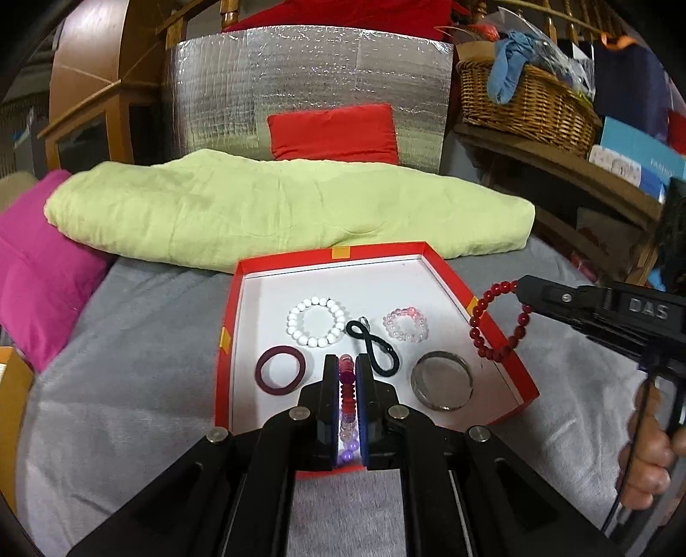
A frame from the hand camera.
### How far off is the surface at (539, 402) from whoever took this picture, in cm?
19.3

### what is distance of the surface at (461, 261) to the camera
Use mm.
395

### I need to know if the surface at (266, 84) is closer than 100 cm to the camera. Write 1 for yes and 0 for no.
1

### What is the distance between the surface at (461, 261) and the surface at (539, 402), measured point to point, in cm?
25.9

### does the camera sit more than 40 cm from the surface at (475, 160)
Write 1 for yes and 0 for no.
1

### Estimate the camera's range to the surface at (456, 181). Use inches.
17.4

